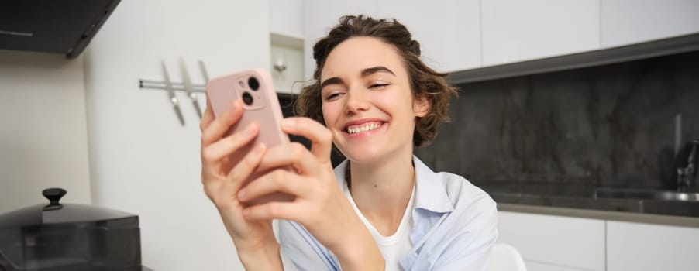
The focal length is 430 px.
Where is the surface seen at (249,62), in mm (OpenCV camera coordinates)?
(-427, -314, 1826)

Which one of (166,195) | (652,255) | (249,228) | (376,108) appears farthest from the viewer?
(166,195)

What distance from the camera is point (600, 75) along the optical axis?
5.85 feet

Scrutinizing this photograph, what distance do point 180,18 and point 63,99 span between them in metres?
0.51

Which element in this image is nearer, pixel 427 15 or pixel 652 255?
pixel 652 255

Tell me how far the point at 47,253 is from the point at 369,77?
2.20ft

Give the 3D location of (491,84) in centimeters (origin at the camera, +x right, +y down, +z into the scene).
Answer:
(70, -25, 211)

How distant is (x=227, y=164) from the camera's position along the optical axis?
1.55 ft

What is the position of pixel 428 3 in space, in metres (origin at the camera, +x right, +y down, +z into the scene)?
(0.35, -0.59, 1.90)

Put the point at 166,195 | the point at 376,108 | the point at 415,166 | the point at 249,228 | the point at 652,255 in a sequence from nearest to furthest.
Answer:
1. the point at 249,228
2. the point at 376,108
3. the point at 415,166
4. the point at 652,255
5. the point at 166,195

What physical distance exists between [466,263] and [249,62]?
1.40m

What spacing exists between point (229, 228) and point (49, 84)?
1136 mm

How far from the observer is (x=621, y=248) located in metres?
1.30

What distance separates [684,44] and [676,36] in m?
0.11

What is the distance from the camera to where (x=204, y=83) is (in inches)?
65.7

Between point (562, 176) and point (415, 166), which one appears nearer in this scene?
point (415, 166)

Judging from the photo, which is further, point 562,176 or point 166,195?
point 562,176

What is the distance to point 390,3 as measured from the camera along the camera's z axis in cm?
203

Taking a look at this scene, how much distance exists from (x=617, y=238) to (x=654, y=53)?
2.19 feet

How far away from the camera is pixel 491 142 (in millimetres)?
2125

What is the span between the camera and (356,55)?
807mm

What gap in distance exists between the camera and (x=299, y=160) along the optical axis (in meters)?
0.41

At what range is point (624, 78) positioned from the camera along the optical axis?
172 centimetres
